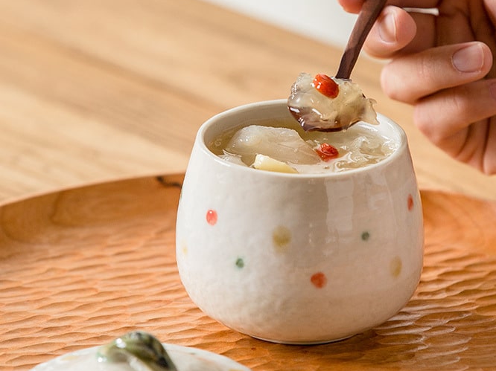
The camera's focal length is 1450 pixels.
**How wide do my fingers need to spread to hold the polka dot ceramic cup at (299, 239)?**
8.5 centimeters.

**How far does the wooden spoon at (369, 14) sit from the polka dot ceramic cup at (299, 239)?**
15.5 centimeters.

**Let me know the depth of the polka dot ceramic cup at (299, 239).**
49.6 centimeters.

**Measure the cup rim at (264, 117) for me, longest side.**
7.7 centimeters.

